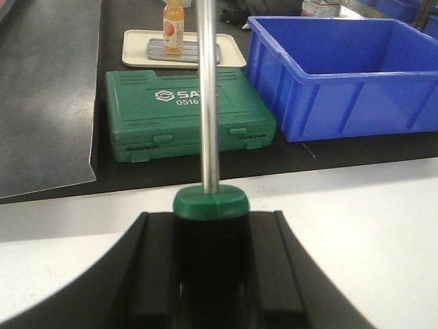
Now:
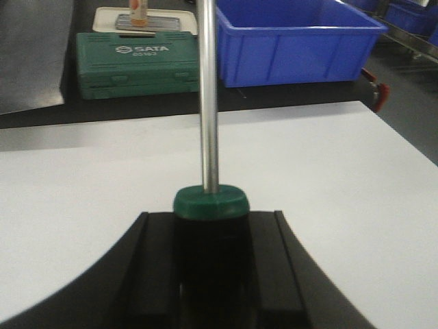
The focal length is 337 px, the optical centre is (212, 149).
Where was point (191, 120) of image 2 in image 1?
[247, 184]
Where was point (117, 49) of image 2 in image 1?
[156, 96]
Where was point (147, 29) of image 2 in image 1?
[184, 58]
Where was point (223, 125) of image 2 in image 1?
[288, 192]
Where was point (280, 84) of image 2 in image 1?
[352, 135]
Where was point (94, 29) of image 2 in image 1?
[123, 59]
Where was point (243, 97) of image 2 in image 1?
[309, 154]
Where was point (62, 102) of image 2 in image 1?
[94, 179]
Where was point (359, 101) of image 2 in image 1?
out of view
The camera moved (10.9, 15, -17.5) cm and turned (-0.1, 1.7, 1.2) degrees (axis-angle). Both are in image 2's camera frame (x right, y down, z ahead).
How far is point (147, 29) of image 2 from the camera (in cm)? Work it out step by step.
Same point in image 1: (184, 58)
Lens distortion: small
Without the rotation = (184, 58) rotated by (0.1, -1.7, -1.2) degrees = (172, 58)
Parallax in y = 58 - 29 = 29 px
Pixels from centre = 58 - 149 = -91 px
Depth = (focal length * move down - pixels from centre * move ahead) / parallax = (337 * 15 - (-91) * (-17.5)) / 29 = (5055 - 1592.5) / 29 = 3462.5 / 29 = 119.4 cm
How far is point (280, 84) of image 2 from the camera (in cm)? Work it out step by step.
Same point in image 1: (352, 135)
Lens distortion: small
Without the rotation = (352, 135) rotated by (0.1, -1.7, -1.2) degrees = (340, 132)
Parallax in x = 340 - 280 = 60 px
Pixels from centre = 340 - 212 = 128 px
Depth = (focal length * move right - pixels from centre * move ahead) / parallax = (337 * 10.9 - 128 * (-17.5)) / 60 = (3673.3 - (-2240)) / 60 = 5913.3 / 60 = 98.6 cm
